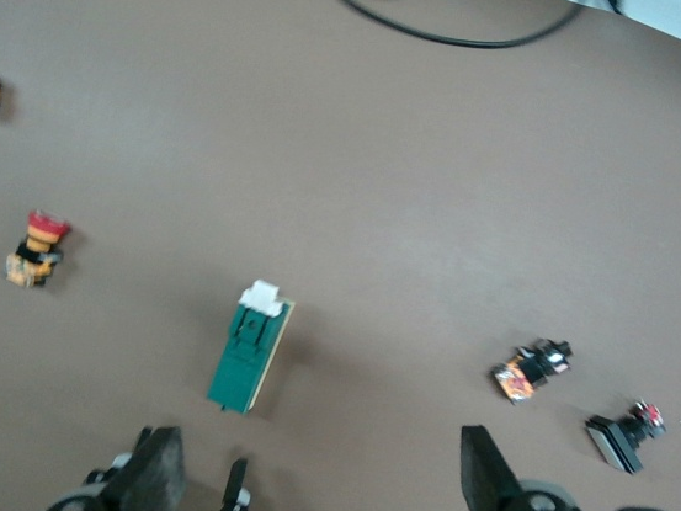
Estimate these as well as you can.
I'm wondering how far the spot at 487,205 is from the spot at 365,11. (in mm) About 243 mm, straight-line.
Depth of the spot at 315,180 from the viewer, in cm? Looks like 50.7 cm.
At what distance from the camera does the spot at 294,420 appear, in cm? That's 49.4 cm.
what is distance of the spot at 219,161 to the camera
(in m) Depth: 0.518 m.
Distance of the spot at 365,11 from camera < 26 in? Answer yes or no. yes
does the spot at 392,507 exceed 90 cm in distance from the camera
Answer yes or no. no
